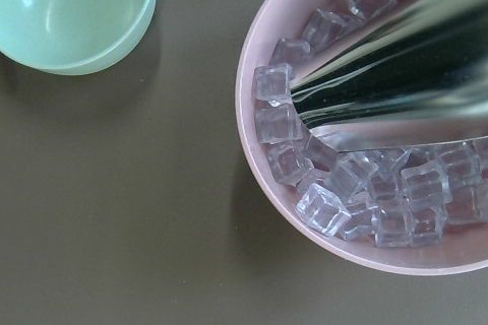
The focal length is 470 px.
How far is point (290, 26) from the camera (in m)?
0.300
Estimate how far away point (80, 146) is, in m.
0.377
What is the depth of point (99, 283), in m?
0.366
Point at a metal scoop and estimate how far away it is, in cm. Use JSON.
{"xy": [455, 68], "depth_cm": 24.7}
